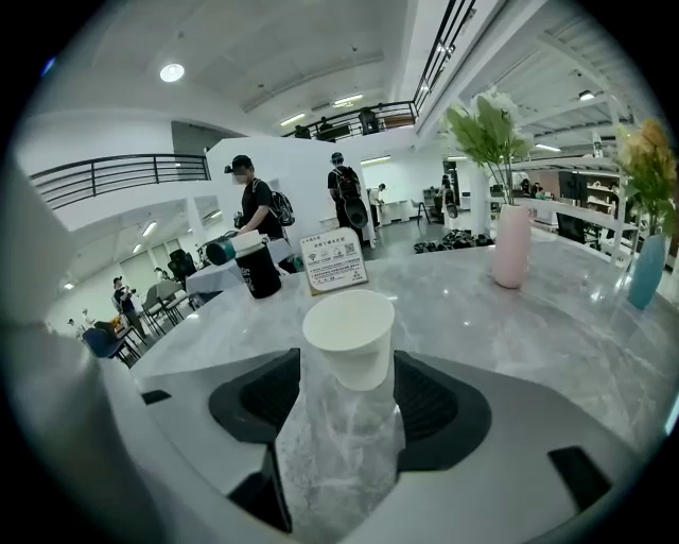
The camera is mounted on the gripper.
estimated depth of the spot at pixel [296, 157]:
2.76 m
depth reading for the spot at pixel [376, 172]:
4.22 m
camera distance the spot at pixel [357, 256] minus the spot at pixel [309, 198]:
-2.68 m
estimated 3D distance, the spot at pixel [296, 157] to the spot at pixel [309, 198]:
0.91 m
